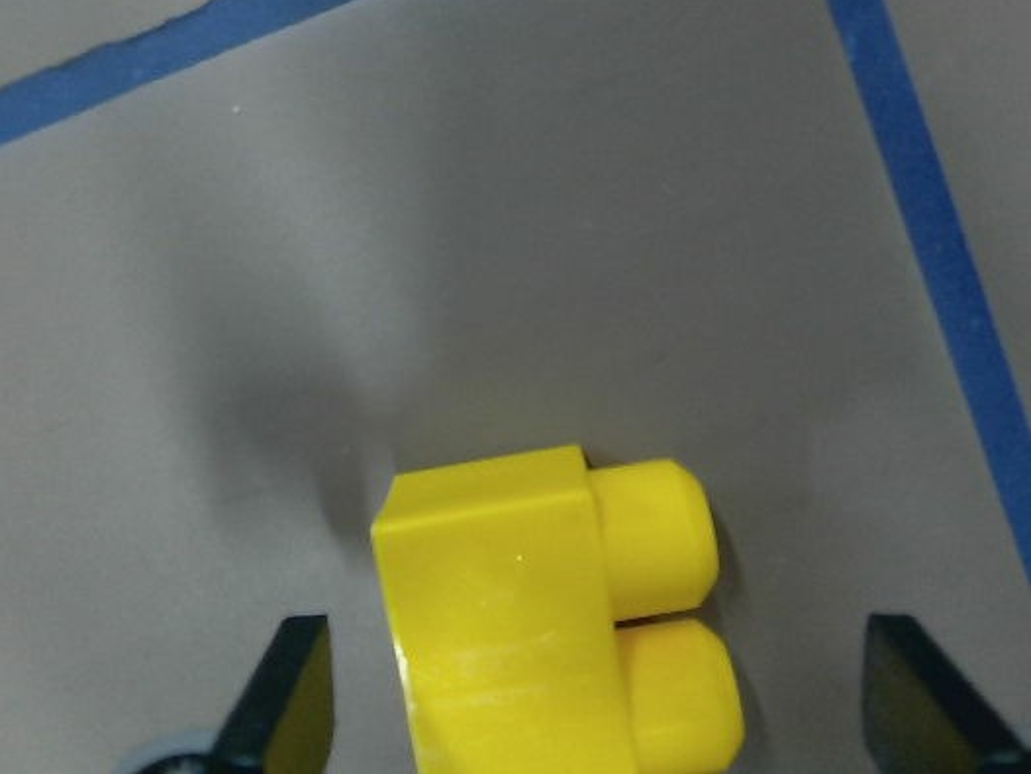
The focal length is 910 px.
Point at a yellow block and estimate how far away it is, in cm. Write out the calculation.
Location: (514, 559)
Endpoints: (396, 644), (700, 600)
Size in the image = √((700 - 396)² + (644 - 600)²) = 307 px
Actual size ≈ 5.4 cm
Depth = focal length · actual size / size in the image = 910 · 5.4 / 307 = 16.0 cm
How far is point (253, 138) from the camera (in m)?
0.173
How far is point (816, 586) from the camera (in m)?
0.184
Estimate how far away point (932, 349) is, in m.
0.178
